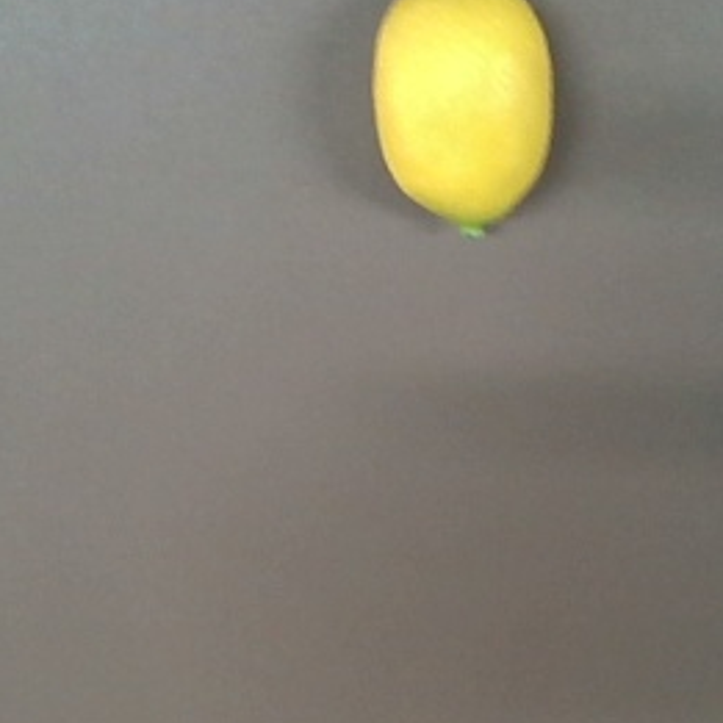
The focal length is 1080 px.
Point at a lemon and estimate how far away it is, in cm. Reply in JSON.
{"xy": [461, 98], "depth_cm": 35.5}
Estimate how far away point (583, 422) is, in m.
0.460
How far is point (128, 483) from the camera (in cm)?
47.1
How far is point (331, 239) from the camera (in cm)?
43.1
